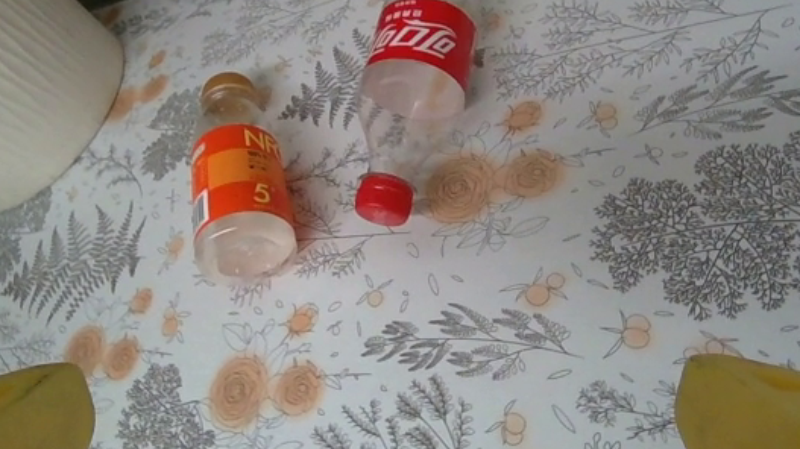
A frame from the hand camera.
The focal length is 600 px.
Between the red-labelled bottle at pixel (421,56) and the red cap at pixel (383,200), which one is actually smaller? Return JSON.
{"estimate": "red cap"}
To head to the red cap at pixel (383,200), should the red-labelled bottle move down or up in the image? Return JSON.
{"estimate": "down"}
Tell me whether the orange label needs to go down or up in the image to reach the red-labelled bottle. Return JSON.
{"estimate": "up"}
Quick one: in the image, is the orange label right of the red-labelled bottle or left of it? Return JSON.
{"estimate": "left"}
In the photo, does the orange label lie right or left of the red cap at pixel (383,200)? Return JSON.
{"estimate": "left"}
